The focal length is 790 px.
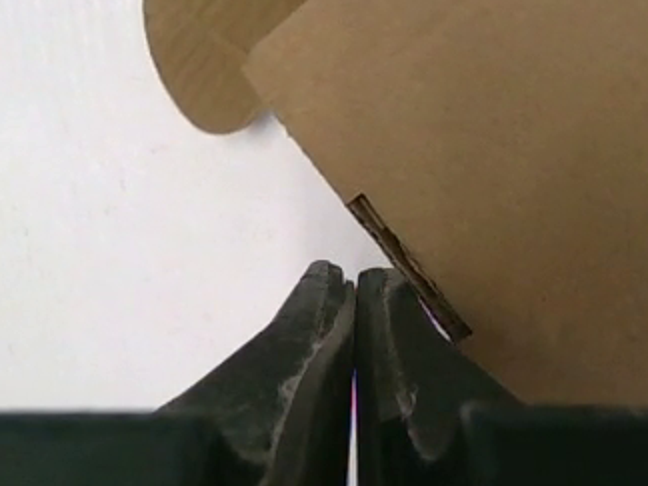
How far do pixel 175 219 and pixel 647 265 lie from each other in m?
0.130

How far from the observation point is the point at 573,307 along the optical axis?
0.122m

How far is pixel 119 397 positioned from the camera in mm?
238

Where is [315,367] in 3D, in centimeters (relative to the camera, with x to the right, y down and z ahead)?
(-0.1, 1.4, 9.1)

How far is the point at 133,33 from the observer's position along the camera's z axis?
19.9cm

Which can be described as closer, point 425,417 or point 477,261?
point 425,417

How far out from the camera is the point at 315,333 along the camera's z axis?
0.339ft

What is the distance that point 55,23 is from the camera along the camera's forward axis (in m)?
0.206

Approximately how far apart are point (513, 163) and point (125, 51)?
0.395ft

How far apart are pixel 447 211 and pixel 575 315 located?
2.6 centimetres

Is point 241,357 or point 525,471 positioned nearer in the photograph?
point 525,471

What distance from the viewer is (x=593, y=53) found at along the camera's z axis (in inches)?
4.37

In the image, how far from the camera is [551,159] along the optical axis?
117mm

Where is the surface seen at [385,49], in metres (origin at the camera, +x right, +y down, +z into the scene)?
(0.010, -0.030, 0.121)

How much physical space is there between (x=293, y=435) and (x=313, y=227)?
0.420ft

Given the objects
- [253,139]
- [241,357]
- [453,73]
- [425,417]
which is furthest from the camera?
[253,139]

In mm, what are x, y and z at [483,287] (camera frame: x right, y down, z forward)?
(26, 7, 126)

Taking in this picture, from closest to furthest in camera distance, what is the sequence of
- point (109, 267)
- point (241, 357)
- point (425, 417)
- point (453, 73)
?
point (425, 417) < point (241, 357) < point (453, 73) < point (109, 267)

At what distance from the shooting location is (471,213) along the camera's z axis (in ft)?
0.405

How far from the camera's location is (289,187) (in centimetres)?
19.6

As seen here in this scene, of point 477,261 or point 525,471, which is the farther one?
point 477,261

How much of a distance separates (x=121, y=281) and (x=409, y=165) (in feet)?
0.407
